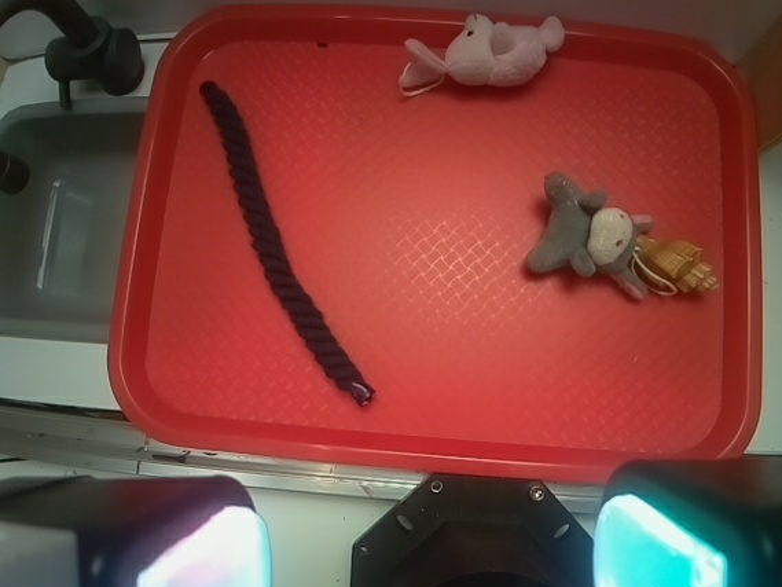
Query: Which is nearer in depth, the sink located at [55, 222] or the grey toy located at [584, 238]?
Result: grey toy
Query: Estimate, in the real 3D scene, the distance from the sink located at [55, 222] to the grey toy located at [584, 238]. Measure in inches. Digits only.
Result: 14.9
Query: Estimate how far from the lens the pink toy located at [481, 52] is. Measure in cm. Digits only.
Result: 27.9
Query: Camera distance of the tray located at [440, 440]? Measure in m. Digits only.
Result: 0.285
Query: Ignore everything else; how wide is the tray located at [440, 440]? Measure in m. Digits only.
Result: 0.257
